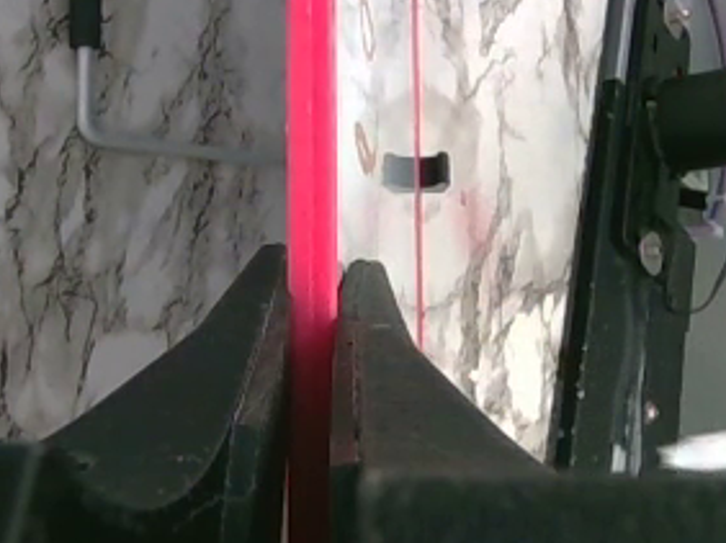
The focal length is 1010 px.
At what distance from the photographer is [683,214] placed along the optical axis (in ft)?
2.233

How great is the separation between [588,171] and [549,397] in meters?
0.140

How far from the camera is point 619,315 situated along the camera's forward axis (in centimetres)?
59.6

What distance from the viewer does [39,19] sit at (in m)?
0.305

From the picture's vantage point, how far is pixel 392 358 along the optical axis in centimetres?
10.5

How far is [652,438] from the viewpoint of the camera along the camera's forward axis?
615 mm

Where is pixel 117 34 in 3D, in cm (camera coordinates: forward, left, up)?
(32.8, 8.2, 7.9)

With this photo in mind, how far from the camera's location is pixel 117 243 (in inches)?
12.78

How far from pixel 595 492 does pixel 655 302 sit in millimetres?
623

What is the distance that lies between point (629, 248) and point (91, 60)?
1.250 feet

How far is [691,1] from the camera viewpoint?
2.435 ft

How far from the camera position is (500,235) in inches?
20.00

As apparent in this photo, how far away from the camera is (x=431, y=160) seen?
43.3 cm

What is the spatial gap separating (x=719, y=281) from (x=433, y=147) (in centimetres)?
33.6

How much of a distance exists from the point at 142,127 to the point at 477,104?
0.701 feet

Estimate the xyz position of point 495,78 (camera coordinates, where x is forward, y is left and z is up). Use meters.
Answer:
(0.516, -0.069, 0.101)

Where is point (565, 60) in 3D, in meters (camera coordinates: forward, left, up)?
(0.580, -0.118, 0.124)
